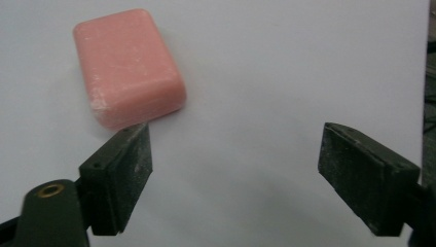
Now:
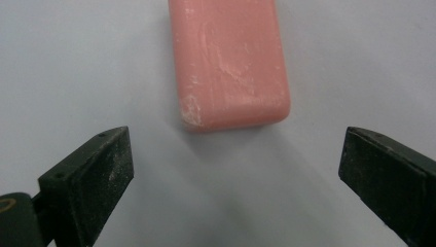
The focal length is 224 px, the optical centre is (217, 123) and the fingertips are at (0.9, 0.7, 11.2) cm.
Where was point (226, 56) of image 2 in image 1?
[120, 57]
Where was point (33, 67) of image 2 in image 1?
out of view
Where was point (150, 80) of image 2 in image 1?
[74, 107]
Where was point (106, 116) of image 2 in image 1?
[33, 145]
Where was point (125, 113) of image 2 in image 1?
[52, 137]
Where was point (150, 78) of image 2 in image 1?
[74, 106]
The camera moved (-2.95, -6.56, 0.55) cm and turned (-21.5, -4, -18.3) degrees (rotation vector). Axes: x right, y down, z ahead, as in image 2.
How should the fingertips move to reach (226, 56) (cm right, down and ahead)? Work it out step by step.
Same point in image 1: (120, 57)
Lens distortion: small
With the camera's turn undone = (120, 57) rotated by (21.5, 4, 18.3) degrees = (163, -80)
Shift in y = -80 - 56 = -136 px
Pixels from centre = -80 - 123 = -203 px
Depth = (focal length * move down - pixels from centre * move ahead) / shift = (224 * (-6.56) - (-203) * 0.55) / (-136) = (-1469.44 - (-111.65)) / (-136) = -1357.79 / (-136) = 10.0 cm
Right of the camera = (x - centre x) * depth / focal length = (226 - 217) * 10.0 / 224 = 0.4 cm
Down from the camera = (y - centre y) * depth / focal length = (56 - 123) * 10.0 / 224 = -3.0 cm
Offset = (right, down, depth) - fingertips = (0.4, -3.0, 10.0) - (0.9, 0.7, 11.2) = (-0.5, -3.7, -1.2) cm
Between the fingers? no
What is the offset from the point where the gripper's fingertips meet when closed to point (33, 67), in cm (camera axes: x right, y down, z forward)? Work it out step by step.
Same point in image 1: out of view, so can't triangulate
Depth: about 12.3 cm
Right of the camera = (x - centre x) * depth / focal length = (33 - 217) * 12.3 / 224 = -10.1 cm
Down from the camera = (y - centre y) * depth / focal length = (67 - 123) * 12.3 / 224 = -3.1 cm
Offset = (right, down, depth) - fingertips = (-10.1, -3.1, 12.3) - (0.9, 0.7, 11.2) = (-11.0, -3.8, 1.1) cm
Between the fingers? no
